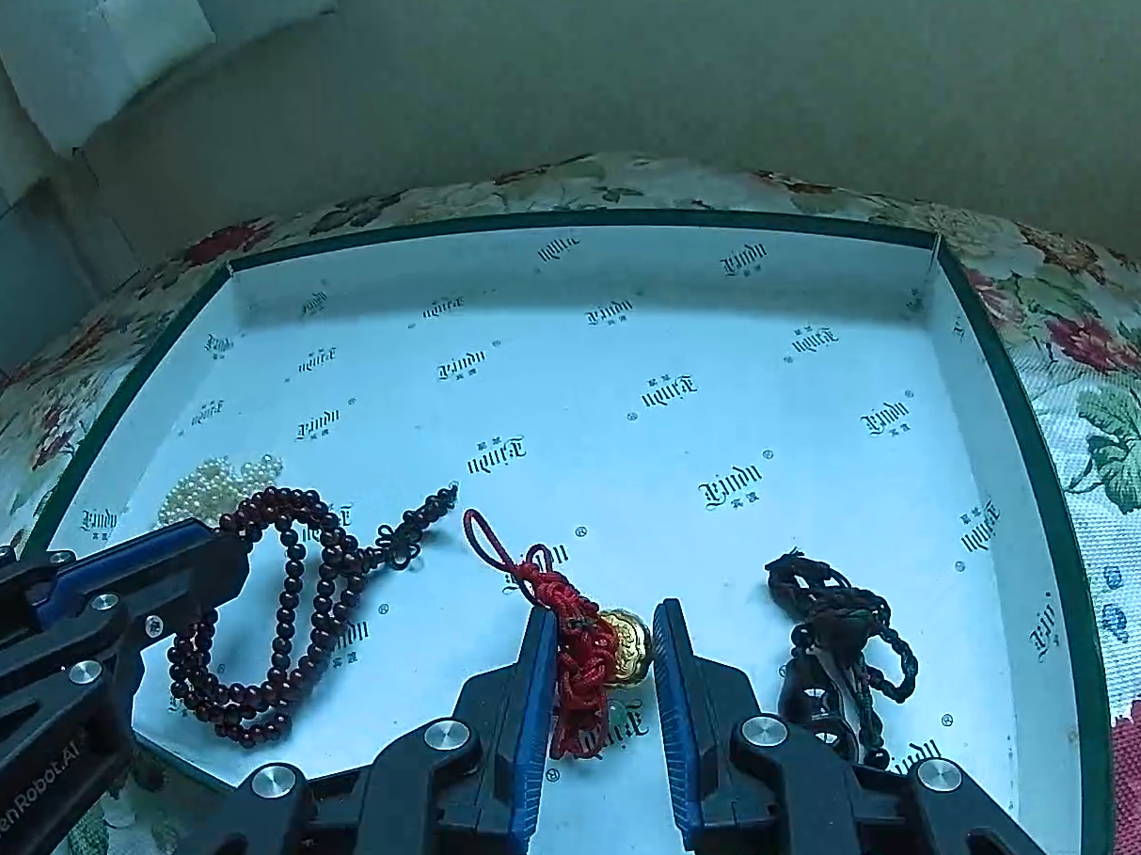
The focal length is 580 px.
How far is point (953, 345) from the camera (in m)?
0.170
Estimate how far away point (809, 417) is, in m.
0.174
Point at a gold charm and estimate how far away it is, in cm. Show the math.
Location: (633, 656)
Edge pixels: (621, 609), (638, 682)
Size in pixels = sqrt((638 - 621)^2 + (682 - 609)^2) = 75 px
Real size ≈ 1.7 cm
Depth = focal length * real size / size in pixels = 580 * 1.7 / 75 = 13.1 cm
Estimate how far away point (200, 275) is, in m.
0.359
